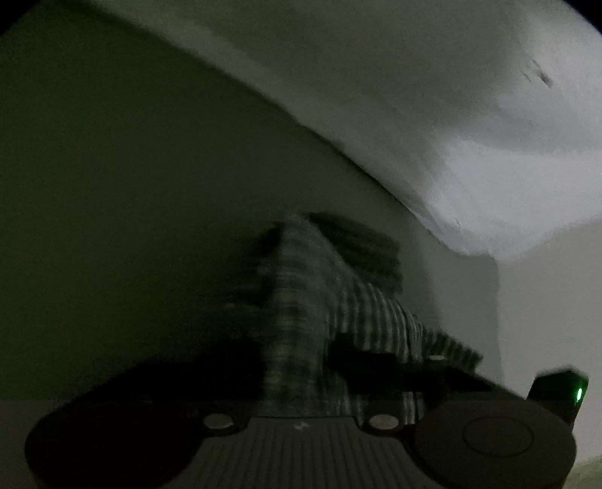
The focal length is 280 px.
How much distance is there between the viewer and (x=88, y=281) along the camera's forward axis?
115 millimetres

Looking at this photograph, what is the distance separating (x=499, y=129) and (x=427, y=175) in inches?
4.52

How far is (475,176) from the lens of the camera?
1.030 ft

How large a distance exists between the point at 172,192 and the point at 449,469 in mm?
192

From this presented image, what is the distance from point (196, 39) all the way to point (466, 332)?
2.015ft

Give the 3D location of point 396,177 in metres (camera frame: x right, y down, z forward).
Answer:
(0.113, -0.117, 0.331)

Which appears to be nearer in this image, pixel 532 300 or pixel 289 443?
pixel 289 443

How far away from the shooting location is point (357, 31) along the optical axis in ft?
0.54

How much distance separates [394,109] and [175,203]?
0.727ft

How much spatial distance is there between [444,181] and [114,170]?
14.28 inches

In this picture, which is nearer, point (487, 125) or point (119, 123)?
point (119, 123)

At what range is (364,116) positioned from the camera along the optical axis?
25.0 cm

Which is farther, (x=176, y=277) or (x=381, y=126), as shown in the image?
(x=381, y=126)

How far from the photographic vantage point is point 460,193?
0.35 meters

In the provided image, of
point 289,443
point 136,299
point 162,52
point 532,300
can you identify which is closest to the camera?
point 289,443

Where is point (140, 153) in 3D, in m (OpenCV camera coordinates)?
(-0.110, -0.077, 0.153)

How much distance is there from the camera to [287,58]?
192 mm

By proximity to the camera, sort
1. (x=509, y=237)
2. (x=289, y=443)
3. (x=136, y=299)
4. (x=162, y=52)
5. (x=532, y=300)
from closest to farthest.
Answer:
(x=289, y=443), (x=136, y=299), (x=162, y=52), (x=509, y=237), (x=532, y=300)

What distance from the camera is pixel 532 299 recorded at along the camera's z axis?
651 millimetres

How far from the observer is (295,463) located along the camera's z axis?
0.05 meters

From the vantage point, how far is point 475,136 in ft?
0.84

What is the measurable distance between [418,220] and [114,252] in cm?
41.7

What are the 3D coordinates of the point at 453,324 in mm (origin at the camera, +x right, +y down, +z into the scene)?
(264, 98, 449)
